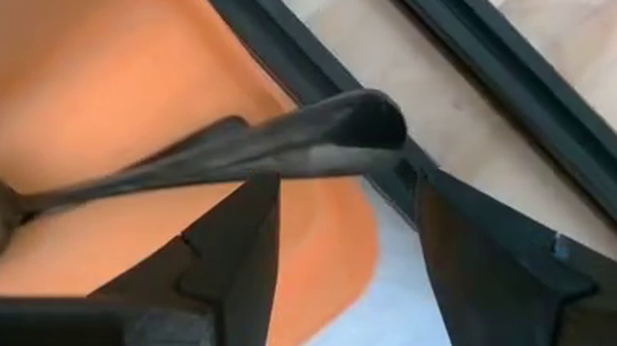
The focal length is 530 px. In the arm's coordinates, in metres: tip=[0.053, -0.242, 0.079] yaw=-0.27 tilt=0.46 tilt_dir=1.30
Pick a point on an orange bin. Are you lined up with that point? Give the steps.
Orange bin: pixel (85, 80)
Going straight down, the gripper lands at: (323, 172)
Offset right in the picture ≈ -0.092 m
Offset up in the picture ≈ 0.035 m
Picture right, in the arm's axes = (cos(yaw), sin(yaw)) = (cos(-0.27), sin(-0.27)) = (0.964, -0.267)
Picture up, in the arm's axes = (-sin(yaw), cos(yaw)) = (0.267, 0.964)
Move = offset right × picture right + offset up × picture up = -0.092 × (0.964, -0.267) + 0.035 × (0.267, 0.964) = (-0.079, 0.058) m
Goal = tip + move = (0.053, -0.242) + (-0.079, 0.058) = (-0.026, -0.184) m
Distance to move = √((-0.079)² + 0.058²) = 0.098 m
Lined up (within 0.02 m)? 0.098 ≥ 0.02, so no
